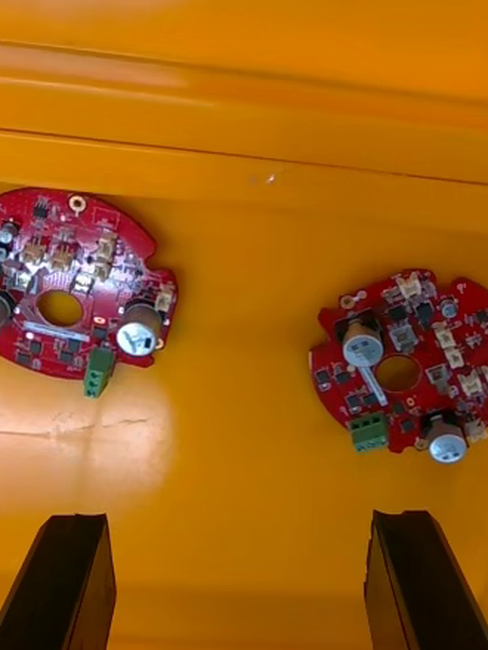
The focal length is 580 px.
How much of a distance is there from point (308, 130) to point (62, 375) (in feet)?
0.532

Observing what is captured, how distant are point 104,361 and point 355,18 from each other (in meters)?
0.170

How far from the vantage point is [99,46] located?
20.4cm

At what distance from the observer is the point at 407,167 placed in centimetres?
16.4

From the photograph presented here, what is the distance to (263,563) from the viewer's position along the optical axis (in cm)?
32.4

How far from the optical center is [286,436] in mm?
285

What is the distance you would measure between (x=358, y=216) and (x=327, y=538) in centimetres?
20.4

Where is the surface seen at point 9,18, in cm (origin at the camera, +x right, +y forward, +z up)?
(-8.6, 19.9, 11.1)

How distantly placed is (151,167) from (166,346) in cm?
11.3

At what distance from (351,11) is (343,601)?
0.300m

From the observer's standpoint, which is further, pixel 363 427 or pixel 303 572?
pixel 303 572

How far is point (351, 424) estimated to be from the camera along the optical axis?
0.904 feet

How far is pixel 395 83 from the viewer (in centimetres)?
21.2

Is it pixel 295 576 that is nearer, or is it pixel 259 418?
pixel 259 418

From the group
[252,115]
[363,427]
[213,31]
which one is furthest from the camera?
[363,427]

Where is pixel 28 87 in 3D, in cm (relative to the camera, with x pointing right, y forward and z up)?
(-5.9, 15.2, 6.5)

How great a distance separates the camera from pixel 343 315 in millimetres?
249

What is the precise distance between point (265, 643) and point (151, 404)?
0.562ft

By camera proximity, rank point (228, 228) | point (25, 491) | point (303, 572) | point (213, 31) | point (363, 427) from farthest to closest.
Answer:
point (303, 572) → point (25, 491) → point (363, 427) → point (228, 228) → point (213, 31)

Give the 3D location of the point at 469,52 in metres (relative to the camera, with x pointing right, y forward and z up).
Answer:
(0.085, 0.208, 0.103)

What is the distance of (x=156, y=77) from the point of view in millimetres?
184

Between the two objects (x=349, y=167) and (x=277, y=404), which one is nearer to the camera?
(x=349, y=167)

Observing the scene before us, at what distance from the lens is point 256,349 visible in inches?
10.34
